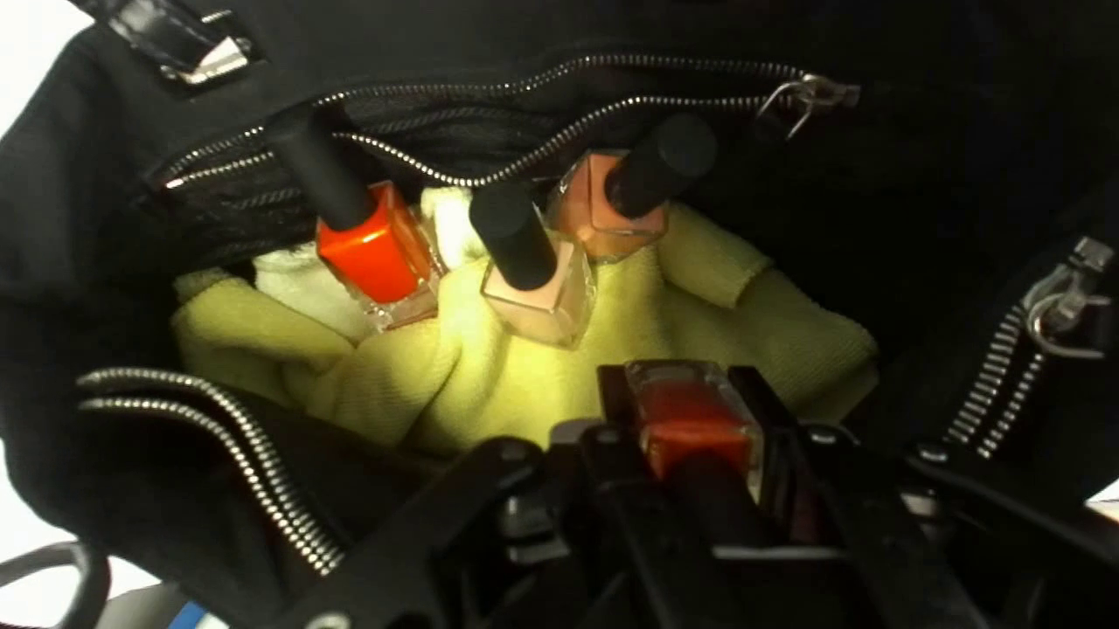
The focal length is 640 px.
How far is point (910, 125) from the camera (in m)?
0.162
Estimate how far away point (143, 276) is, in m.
0.201
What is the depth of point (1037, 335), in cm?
13.0
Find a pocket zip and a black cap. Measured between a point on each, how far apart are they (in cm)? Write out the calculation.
Pocket zip: at (1046, 315), depth ≈ 12.9 cm
Black cap: at (670, 158), depth ≈ 15.2 cm
Difference in the image plane ≈ 8.1 cm
Depth difference = 15.2 − 12.9 = 2.3 cm
Total distance = √(difference in the image plane² + depth difference²) = √(8.1² + 2.3²) = 8.4 cm
